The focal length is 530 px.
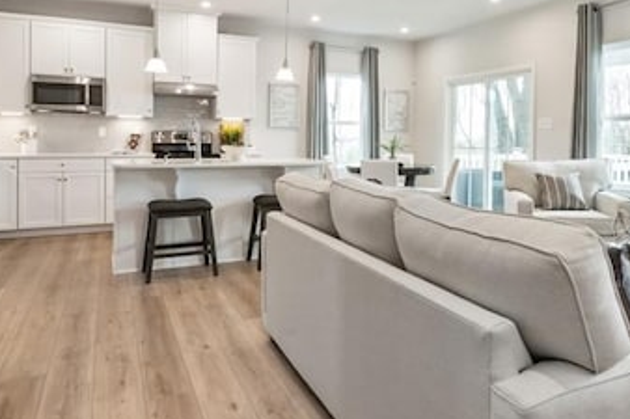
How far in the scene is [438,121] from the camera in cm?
767

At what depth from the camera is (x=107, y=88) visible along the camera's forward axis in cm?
636

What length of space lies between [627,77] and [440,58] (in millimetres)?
3153

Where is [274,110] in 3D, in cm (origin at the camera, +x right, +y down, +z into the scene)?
(-53, -140, 742)

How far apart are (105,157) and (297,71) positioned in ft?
8.99

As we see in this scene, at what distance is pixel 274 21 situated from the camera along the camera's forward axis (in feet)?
23.4

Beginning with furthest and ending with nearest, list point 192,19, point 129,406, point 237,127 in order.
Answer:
point 192,19 > point 237,127 > point 129,406

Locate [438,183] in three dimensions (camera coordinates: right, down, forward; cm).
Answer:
(189, -41, 783)

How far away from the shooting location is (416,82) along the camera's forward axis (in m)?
8.18

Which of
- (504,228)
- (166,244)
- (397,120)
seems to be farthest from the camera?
(397,120)

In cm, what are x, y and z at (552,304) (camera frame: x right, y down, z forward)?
(54, 21, 118)

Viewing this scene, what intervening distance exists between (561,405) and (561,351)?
0.46ft

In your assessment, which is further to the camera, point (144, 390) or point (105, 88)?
point (105, 88)

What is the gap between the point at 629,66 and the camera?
4811mm

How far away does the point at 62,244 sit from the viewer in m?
5.77

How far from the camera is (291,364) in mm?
2691

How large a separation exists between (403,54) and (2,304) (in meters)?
6.28

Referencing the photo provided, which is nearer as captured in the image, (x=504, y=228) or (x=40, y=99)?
(x=504, y=228)

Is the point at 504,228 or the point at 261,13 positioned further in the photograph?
the point at 261,13

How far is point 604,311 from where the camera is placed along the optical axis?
1.16 meters

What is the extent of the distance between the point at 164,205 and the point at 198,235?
1.93 ft

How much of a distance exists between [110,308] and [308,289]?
1.86 m

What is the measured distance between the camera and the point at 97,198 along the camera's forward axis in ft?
20.7
